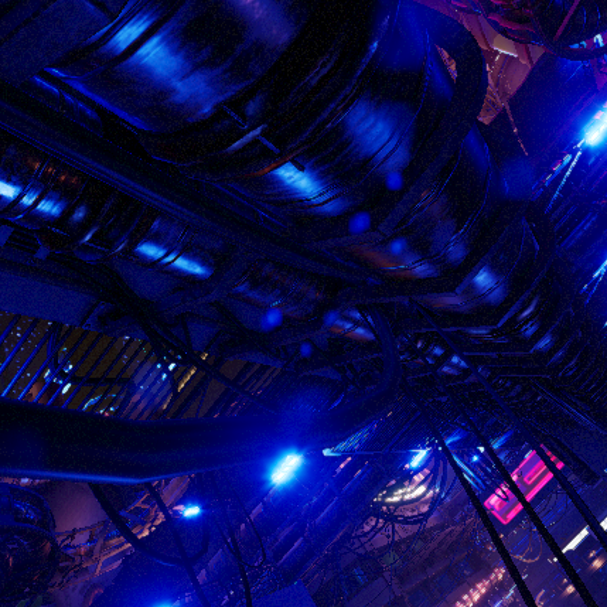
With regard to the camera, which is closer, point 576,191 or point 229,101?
point 229,101

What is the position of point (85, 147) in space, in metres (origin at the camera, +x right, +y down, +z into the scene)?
(-0.72, -0.52, 1.55)

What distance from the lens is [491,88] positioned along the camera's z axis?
1810 inches

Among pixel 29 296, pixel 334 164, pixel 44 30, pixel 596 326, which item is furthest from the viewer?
pixel 596 326

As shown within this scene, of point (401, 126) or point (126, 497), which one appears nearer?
point (401, 126)

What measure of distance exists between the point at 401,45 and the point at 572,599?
77309mm

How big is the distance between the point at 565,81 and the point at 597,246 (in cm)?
722

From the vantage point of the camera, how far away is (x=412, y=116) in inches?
105

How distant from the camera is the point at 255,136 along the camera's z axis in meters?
2.22

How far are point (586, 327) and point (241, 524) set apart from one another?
73.0 feet

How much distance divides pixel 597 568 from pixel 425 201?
74.2m

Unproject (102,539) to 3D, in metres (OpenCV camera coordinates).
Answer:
(-12.45, 14.75, 30.81)

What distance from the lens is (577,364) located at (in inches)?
386

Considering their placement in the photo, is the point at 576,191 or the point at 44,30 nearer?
the point at 44,30

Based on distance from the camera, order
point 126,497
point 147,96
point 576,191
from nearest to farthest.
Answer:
point 147,96 < point 576,191 < point 126,497

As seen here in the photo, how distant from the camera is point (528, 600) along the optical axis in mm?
1845

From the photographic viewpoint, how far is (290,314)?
4816 mm

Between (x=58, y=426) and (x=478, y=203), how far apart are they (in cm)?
359

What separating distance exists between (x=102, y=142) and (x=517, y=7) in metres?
13.0

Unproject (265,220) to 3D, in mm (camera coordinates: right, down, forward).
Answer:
(-328, -769, 4107)

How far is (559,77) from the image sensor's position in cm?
1744

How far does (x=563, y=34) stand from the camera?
12073 mm

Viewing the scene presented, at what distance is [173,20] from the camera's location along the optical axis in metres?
1.75
